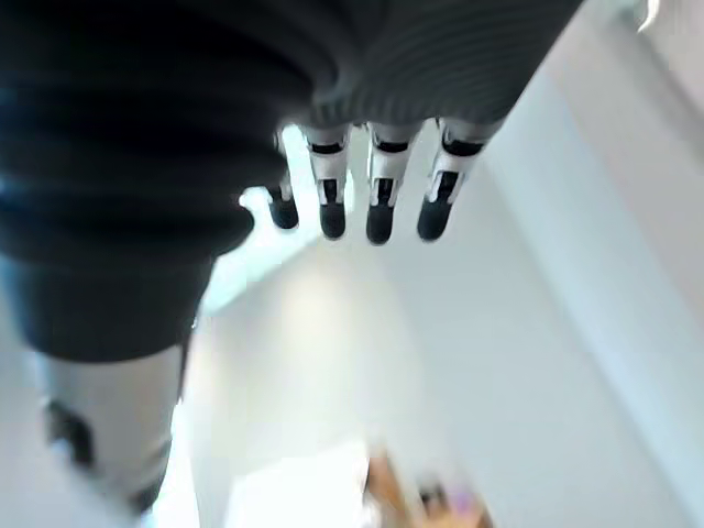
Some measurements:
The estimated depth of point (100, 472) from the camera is 4.1 inches.
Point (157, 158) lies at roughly 2.1 inches from the camera.
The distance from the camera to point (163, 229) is 2.4 inches.
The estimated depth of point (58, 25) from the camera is 1.6 inches.
